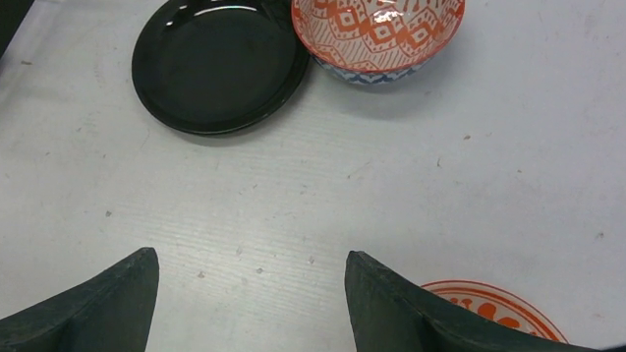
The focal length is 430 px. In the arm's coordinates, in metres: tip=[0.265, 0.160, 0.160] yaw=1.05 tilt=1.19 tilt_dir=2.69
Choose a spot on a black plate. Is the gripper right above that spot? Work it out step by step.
Black plate: at (220, 58)
Where the gripper would land: (293, 301)
Error right in the picture ≈ -0.055 m
Error up in the picture ≈ 0.201 m
Picture right, in the arm's axes = (cos(yaw), sin(yaw)) = (cos(1.05), sin(1.05)) = (0.498, 0.867)
Picture up, in the arm's axes = (-sin(yaw), cos(yaw)) = (-0.867, 0.498)
Move = error right × picture right + error up × picture up = -0.055 × (0.498, 0.867) + 0.201 × (-0.867, 0.498) = (-0.202, 0.052) m
Target = tip + move = (0.265, 0.160) + (-0.202, 0.052) = (0.063, 0.212) m
Distance to move = √((-0.202)² + 0.052²) = 0.209 m
Lined up (within 0.02 m)? 0.209 ≥ 0.02, so no
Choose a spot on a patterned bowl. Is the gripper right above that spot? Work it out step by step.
Patterned bowl: at (376, 19)
Where the gripper would land: (293, 301)
Error right in the picture ≈ 0.074 m
Error up in the picture ≈ 0.220 m
Picture right, in the arm's axes = (cos(yaw), sin(yaw)) = (cos(1.05), sin(1.05)) = (0.498, 0.867)
Picture up, in the arm's axes = (-sin(yaw), cos(yaw)) = (-0.867, 0.498)
Move = error right × picture right + error up × picture up = 0.074 × (0.498, 0.867) + 0.220 × (-0.867, 0.498) = (-0.154, 0.174) m
Target = tip + move = (0.265, 0.160) + (-0.154, 0.174) = (0.111, 0.334) m
Distance to move = √((-0.154)² + 0.174²) = 0.232 m
Lined up (within 0.02 m)? 0.232 ≥ 0.02, so no
